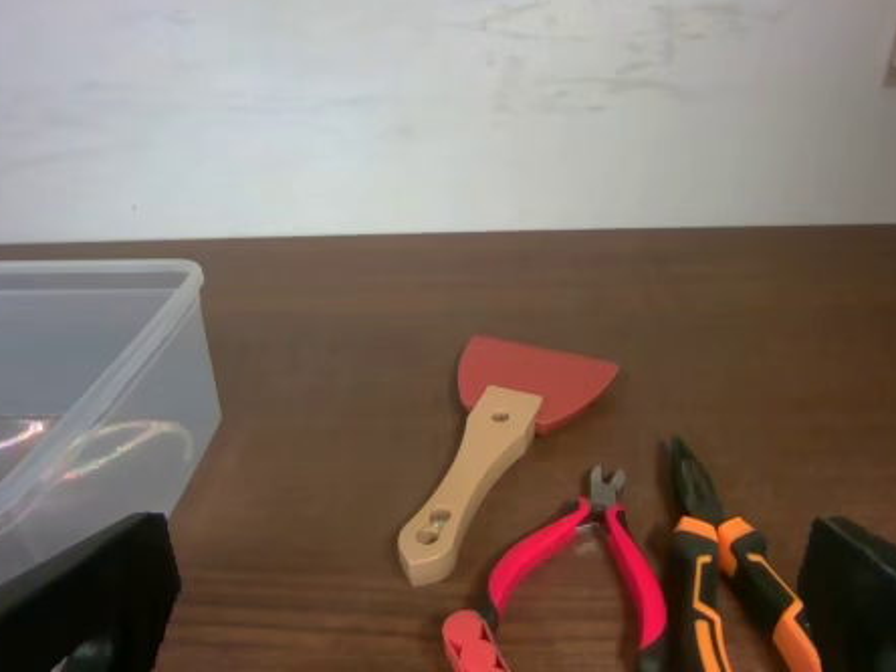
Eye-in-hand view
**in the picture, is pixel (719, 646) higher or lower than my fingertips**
lower

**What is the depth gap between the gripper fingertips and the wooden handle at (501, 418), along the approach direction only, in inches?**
9.3

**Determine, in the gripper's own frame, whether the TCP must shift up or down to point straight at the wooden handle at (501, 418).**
down

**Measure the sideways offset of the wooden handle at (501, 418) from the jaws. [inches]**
right by 0.4

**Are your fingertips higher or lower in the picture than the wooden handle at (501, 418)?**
lower

